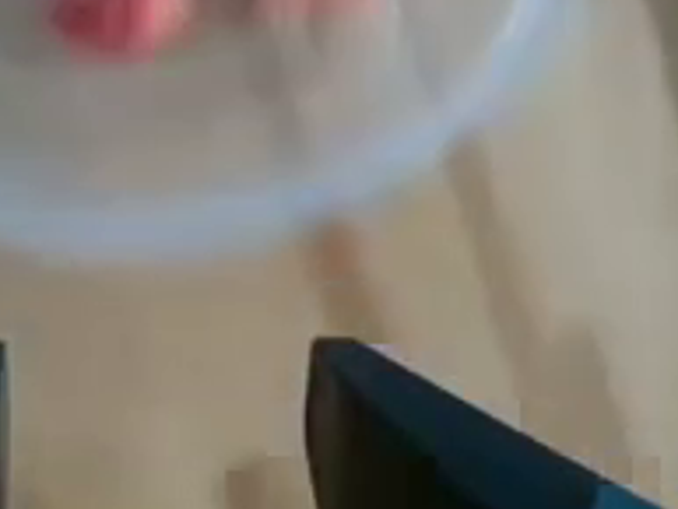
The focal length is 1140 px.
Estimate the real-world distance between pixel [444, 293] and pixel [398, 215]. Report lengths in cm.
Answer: 2.4
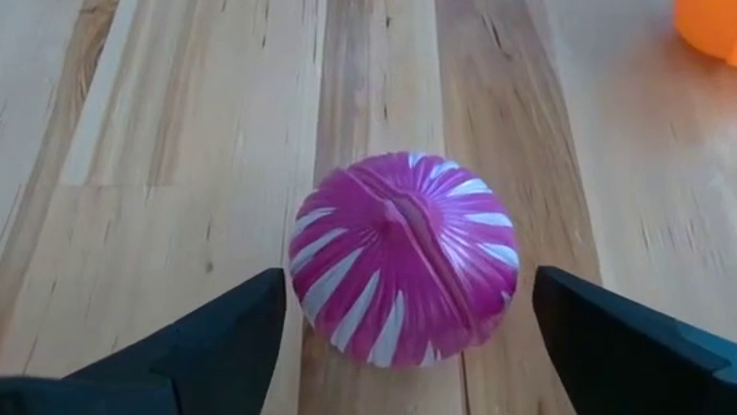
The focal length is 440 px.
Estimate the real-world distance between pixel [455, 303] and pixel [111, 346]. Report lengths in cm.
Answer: 10.0
